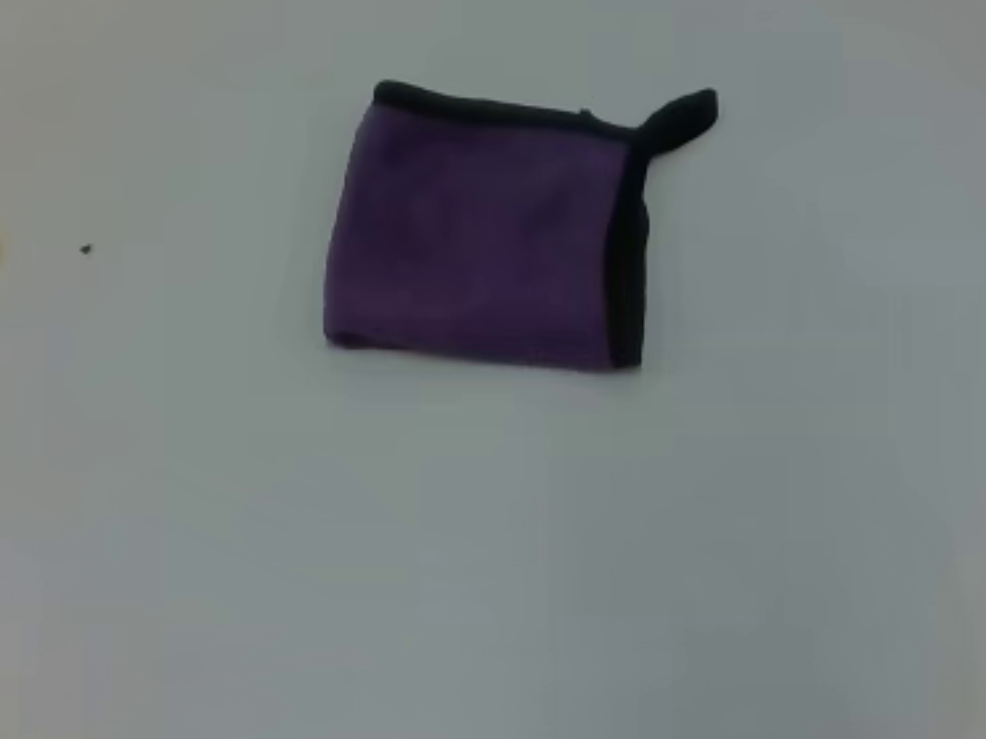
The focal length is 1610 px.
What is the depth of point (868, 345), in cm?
57.6
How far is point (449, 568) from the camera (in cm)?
52.8
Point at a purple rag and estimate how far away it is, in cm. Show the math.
Position in the image: (489, 229)
Edges: (342, 199), (648, 230)
Size in pixels = sqrt((648 - 342)^2 + (230 - 199)^2) = 308 px
Physical size: about 11.3 cm
Distance from the camera = focal length * physical size / size in pixels = 1610 * 11.3 / 308 = 59.1 cm
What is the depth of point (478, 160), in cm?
60.7
